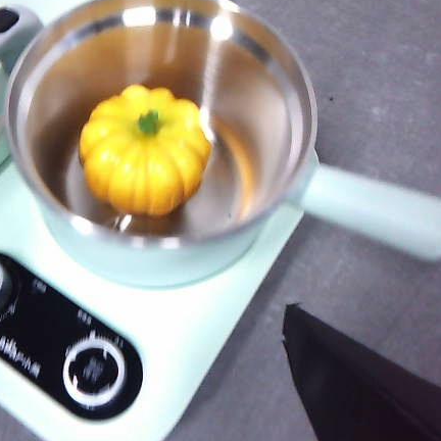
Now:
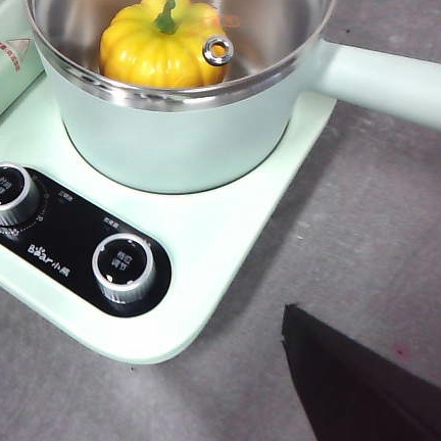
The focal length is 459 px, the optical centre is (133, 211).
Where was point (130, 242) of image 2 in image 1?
[102, 353]
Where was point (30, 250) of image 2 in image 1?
[0, 346]
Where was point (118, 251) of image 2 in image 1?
[90, 360]
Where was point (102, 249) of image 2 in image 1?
[74, 359]
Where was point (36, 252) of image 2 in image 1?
[6, 348]
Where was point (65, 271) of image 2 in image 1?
[36, 367]
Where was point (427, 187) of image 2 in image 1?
[396, 273]
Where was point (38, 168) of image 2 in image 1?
[11, 254]
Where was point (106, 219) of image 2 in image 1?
[79, 315]
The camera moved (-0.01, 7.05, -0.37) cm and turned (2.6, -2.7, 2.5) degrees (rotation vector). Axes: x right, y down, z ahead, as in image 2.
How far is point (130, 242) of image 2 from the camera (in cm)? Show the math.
Same point in image 1: (102, 353)
Lens distortion: small
Without the rotation = (102, 353) rotated by (-2.6, 2.7, -2.5) degrees = (130, 377)
Shift in y = 377 − 242 = 135 px
Pixels from centre = 377 − 211 = 166 px
Depth = (focal length × move down − pixels from centre × move ahead) / shift = (459 × 7.05 − 166 × (-0.37)) / 135 = (3235.95 − (-61.42)) / 135 = 3297.37 / 135 = 24.4 cm
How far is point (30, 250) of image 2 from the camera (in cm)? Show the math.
Same point in image 1: (0, 346)
Lens distortion: small
Without the rotation = (0, 346) rotated by (-2.6, 2.7, -2.5) degrees = (28, 372)
Shift in y = 372 − 250 = 122 px
Pixels from centre = 372 − 211 = 161 px
Depth = (focal length × move down − pixels from centre × move ahead) / shift = (459 × 7.05 − 161 × (-0.37)) / 122 = (3235.95 − (-59.57)) / 122 = 3295.52 / 122 = 27.0 cm
